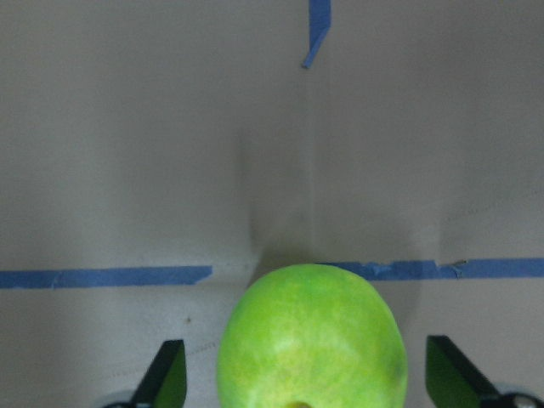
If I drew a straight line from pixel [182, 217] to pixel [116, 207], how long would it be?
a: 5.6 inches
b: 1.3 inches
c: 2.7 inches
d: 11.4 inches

b

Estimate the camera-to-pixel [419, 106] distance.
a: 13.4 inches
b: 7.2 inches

b

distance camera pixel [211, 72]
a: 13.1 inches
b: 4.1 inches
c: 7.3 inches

c

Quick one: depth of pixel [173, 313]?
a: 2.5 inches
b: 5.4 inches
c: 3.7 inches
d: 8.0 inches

d

